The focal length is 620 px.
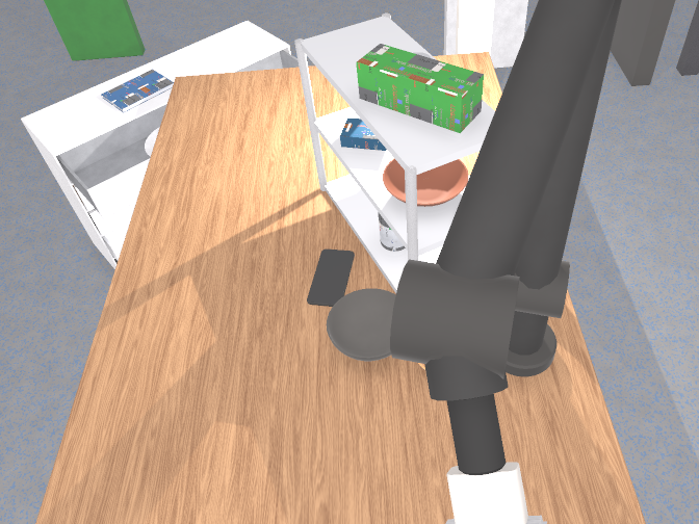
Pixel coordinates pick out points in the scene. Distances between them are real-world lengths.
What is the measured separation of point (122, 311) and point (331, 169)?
60.0 centimetres

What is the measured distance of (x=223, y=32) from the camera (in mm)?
2257

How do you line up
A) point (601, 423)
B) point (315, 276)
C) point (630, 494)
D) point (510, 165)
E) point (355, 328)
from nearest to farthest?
point (510, 165)
point (630, 494)
point (601, 423)
point (355, 328)
point (315, 276)

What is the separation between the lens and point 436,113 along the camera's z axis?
0.994 meters

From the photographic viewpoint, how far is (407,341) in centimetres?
55.1

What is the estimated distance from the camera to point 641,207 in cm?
225.4

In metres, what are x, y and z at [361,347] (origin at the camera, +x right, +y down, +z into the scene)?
(0.024, 0.166, 1.196)

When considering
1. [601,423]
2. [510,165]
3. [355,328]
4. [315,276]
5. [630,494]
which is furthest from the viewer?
[315,276]

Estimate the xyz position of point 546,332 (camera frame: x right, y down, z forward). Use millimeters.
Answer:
(370, 132, 1139)

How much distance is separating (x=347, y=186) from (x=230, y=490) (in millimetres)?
752

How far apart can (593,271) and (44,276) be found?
1.958 meters

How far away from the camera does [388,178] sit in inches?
46.57

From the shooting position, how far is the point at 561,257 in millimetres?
938

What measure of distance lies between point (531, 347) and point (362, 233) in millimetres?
471

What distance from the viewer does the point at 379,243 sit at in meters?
1.361

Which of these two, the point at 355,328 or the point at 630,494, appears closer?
the point at 630,494

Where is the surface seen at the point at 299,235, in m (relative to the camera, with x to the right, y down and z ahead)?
(-0.115, -0.061, 1.424)

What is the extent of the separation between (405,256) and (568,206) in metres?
0.513

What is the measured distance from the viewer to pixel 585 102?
0.735 meters

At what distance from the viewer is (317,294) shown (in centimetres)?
129.0

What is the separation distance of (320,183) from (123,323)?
54.7 centimetres

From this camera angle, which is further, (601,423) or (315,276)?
(315,276)

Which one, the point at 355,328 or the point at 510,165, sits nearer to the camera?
the point at 510,165
